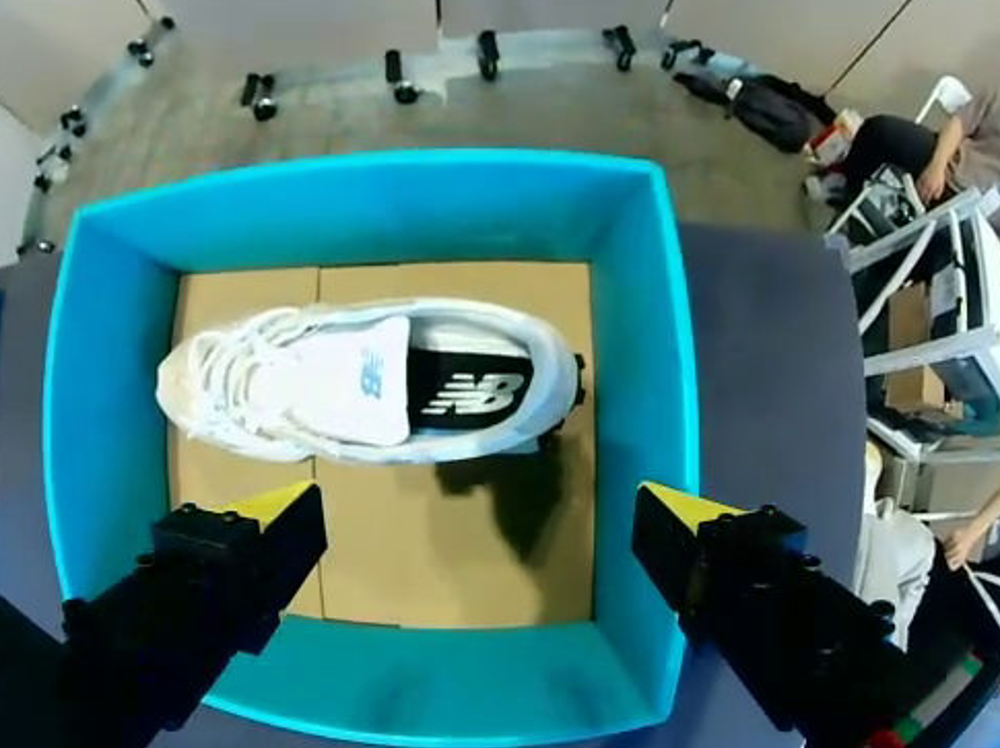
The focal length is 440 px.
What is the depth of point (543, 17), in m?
1.149
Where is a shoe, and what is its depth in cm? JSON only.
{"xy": [403, 380], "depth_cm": 20.4}
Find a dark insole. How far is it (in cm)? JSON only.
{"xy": [462, 392], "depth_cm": 26.3}
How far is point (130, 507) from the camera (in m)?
0.234
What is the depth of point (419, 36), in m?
1.117
